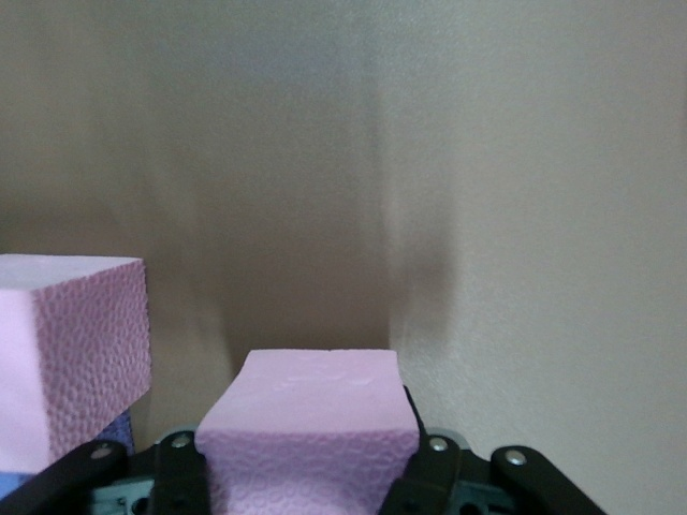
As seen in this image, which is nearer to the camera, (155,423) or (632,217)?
(632,217)

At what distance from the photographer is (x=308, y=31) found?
15.8 centimetres

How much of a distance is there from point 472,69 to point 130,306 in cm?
16.3

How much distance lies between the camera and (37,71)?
0.17 meters

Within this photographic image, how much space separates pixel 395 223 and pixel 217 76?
0.09 metres

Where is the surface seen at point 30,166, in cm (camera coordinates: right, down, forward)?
(-13.2, -4.0, 17.2)

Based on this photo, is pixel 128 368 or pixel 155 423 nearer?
pixel 128 368

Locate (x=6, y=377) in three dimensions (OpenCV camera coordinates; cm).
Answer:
(-9.9, 3.4, 12.1)

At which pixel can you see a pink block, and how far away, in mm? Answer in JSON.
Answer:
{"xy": [306, 430], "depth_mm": 106}

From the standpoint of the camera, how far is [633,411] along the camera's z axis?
17.6 cm

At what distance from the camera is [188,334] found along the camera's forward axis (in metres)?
0.18

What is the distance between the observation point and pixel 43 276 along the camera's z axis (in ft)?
0.45

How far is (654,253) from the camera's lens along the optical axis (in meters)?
0.17

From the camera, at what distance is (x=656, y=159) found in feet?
0.52

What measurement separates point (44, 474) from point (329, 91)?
0.487 ft

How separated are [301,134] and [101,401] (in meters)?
0.12

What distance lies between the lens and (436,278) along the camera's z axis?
0.563 feet
